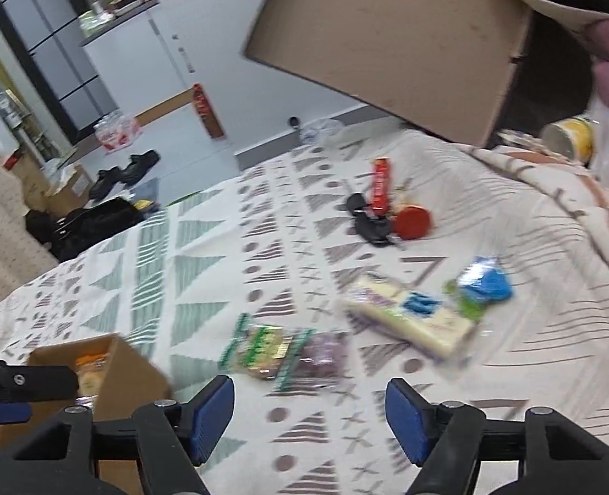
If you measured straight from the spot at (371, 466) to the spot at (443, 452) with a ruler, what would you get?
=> About 24.1 centimeters apart.
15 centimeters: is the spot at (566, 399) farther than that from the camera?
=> yes
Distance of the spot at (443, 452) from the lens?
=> Around 6.7 centimeters.
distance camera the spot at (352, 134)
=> 60.5 centimeters, roughly.
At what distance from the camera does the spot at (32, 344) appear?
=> I'd say 57.1 centimeters.
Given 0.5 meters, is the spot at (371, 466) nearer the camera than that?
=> yes
